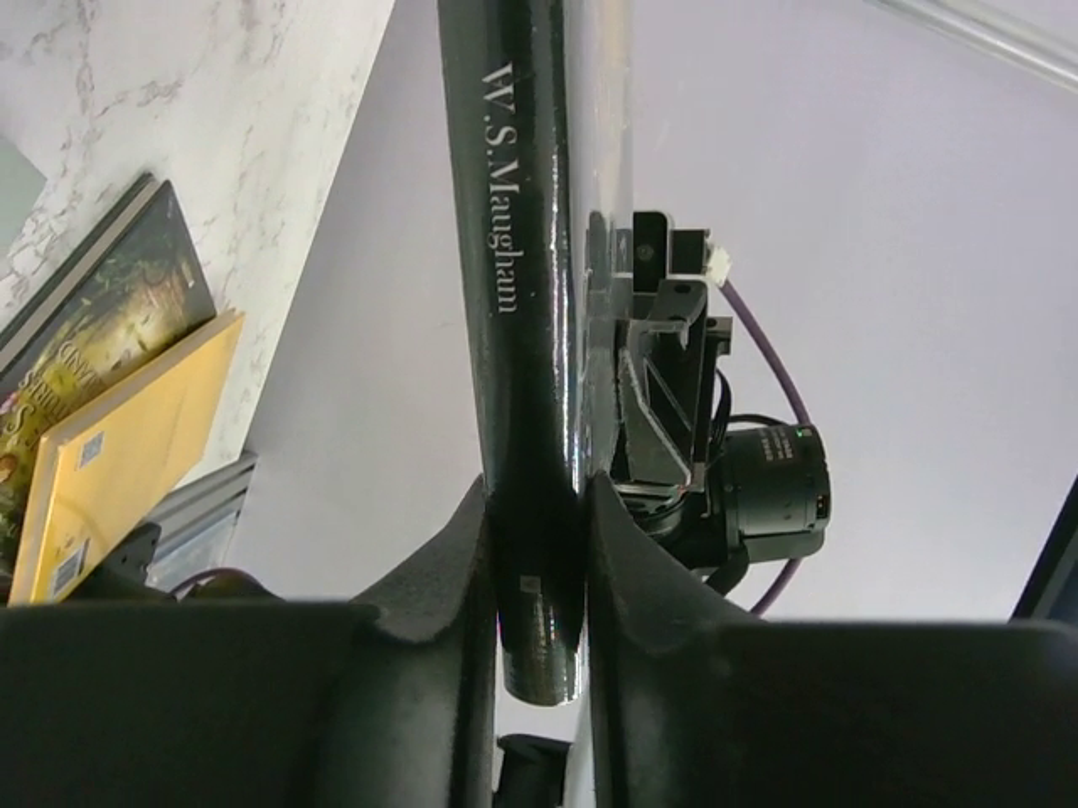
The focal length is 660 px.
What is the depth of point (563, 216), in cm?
9.5
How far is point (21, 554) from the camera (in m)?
0.358
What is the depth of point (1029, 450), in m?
0.783
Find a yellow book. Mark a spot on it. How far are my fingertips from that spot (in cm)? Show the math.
Where the fingertips would meet: pixel (541, 488), depth ~ 14.9 cm
Yellow book: pixel (110, 462), depth ~ 38.4 cm
Forward = object depth - fingertip depth = 38.4 - 14.9 = 23.5 cm
Right of the fingertips ~ -25.6 cm
Down from the fingertips ~ 1.4 cm
Straight-line distance = sqrt(forward**2 + right**2 + down**2) = sqrt(23.5**2 + (-25.6)**2 + 1.4**2) = 34.8 cm
